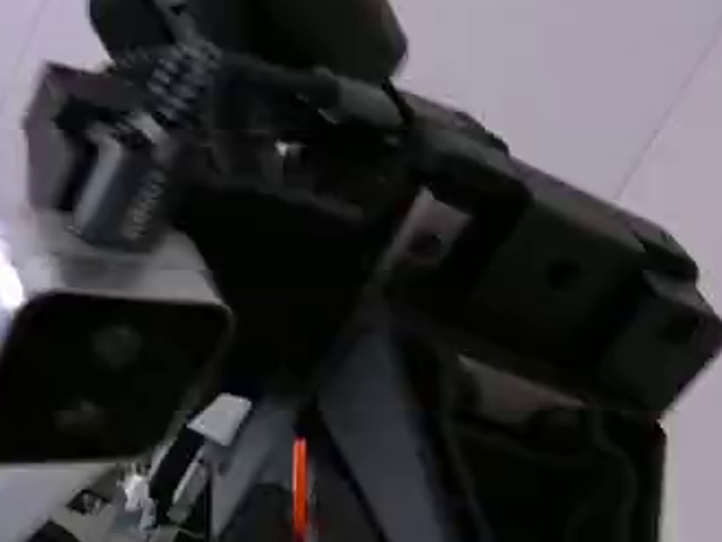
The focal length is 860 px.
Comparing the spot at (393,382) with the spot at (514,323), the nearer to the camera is the spot at (393,382).
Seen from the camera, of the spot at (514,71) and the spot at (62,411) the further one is the spot at (514,71).
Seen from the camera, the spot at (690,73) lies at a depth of 87.0 centimeters.
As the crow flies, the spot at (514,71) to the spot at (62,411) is 76.4 centimeters.
